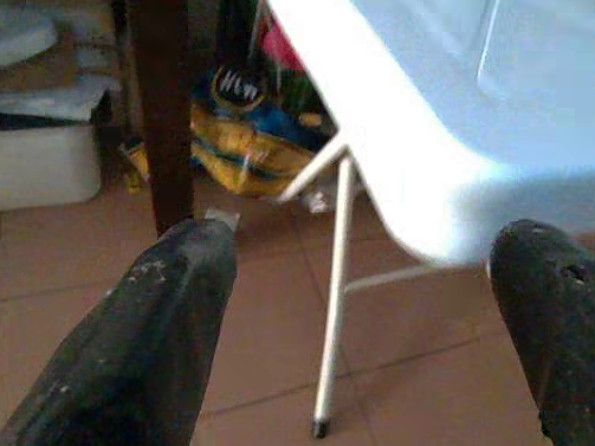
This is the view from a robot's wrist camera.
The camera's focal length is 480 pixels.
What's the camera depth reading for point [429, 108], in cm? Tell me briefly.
16.7 cm from the camera.
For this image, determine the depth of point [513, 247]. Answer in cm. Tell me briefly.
Roughly 9.0 cm.
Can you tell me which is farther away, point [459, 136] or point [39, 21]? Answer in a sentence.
I'd go with point [39, 21].
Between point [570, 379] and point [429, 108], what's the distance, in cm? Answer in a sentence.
That's roughly 11.9 cm.
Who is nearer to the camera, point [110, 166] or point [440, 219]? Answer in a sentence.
Point [440, 219] is nearer the lens.
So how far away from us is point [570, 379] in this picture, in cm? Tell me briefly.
About 6.7 cm from the camera.
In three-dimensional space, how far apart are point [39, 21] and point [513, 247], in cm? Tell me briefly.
Around 98.7 cm.
